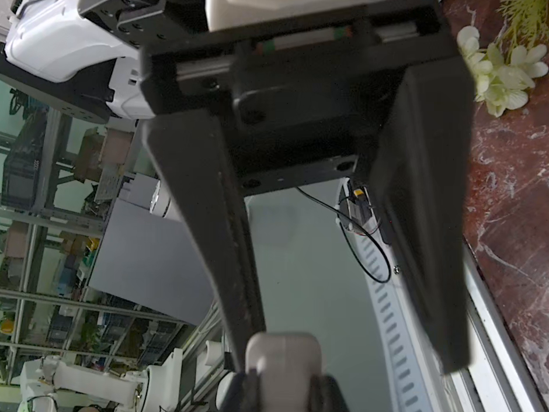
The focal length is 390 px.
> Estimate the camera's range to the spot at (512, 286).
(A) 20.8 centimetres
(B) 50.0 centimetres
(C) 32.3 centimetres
(C)
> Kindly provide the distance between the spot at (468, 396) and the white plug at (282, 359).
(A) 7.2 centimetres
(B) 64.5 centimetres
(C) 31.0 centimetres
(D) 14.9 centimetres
(C)
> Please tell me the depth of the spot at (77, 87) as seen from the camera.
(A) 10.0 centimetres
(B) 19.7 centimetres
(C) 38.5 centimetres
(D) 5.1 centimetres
(C)
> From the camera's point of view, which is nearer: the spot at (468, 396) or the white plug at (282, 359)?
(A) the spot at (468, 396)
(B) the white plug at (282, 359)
(B)
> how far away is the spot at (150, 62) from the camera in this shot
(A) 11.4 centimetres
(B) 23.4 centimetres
(A)
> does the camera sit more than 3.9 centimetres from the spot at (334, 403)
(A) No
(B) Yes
(B)
